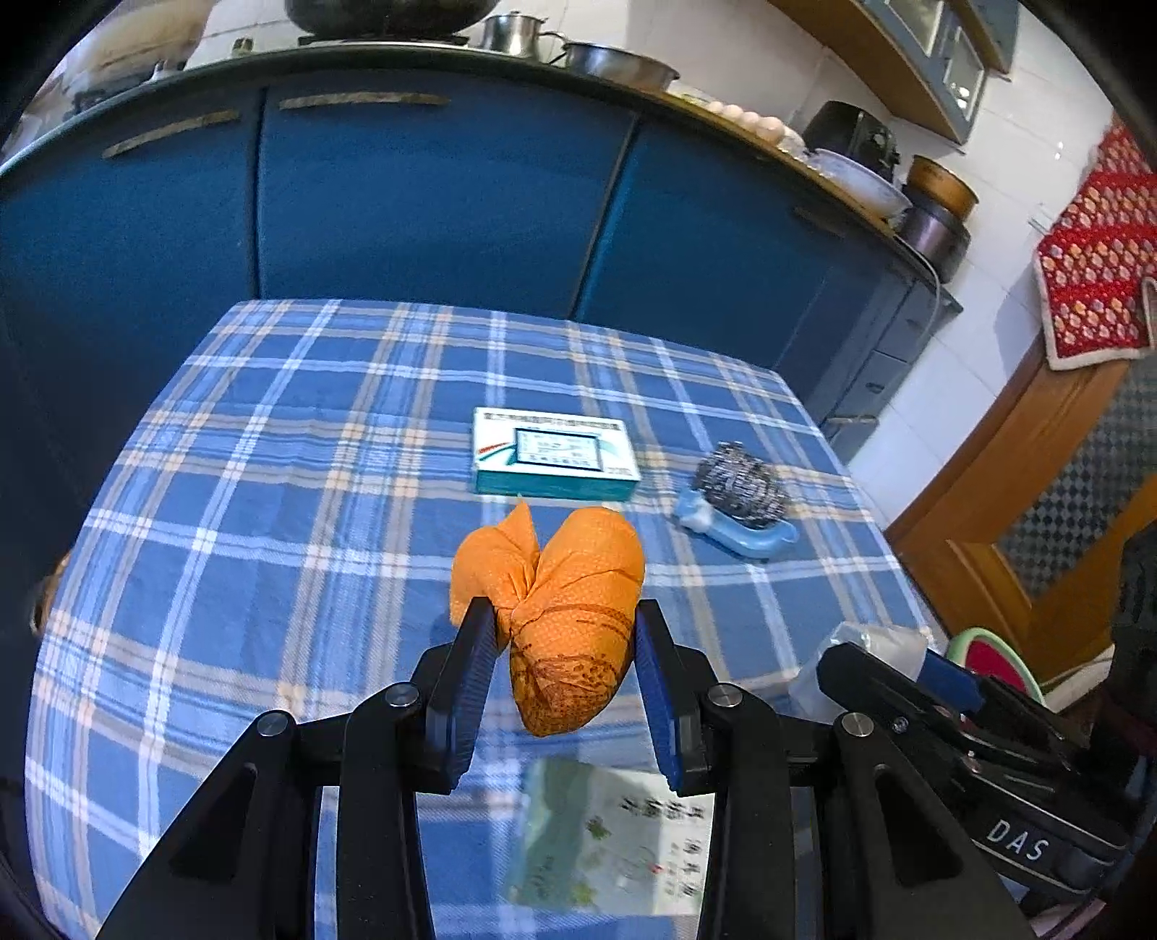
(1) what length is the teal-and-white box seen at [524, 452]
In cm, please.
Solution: Around 9.0 centimeters.
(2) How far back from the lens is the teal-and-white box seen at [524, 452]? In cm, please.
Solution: Around 23.5 centimeters.
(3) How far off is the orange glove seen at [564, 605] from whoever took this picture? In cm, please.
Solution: Around 10.7 centimeters.
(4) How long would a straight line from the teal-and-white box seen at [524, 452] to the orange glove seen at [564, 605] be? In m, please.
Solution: Around 0.139 meters.
